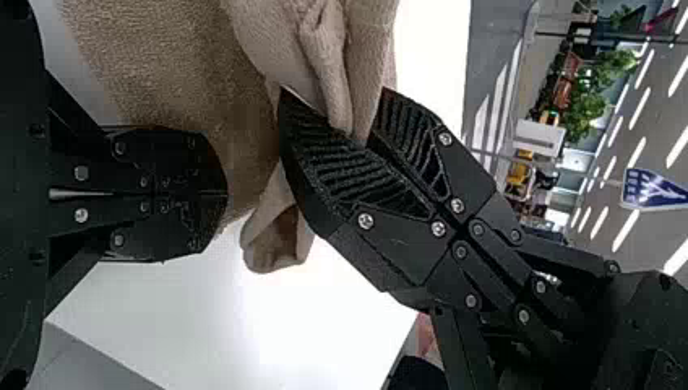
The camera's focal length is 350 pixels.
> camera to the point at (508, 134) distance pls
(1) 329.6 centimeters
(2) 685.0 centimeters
(2) 685.0 centimeters
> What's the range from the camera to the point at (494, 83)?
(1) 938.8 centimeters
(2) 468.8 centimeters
(2) 468.8 centimeters
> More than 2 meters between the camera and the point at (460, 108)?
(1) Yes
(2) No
(2) No
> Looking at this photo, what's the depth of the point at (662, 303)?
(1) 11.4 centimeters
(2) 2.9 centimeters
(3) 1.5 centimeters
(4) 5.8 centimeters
(1) 11.4 centimeters
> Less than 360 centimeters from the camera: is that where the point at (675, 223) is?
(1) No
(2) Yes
(1) No
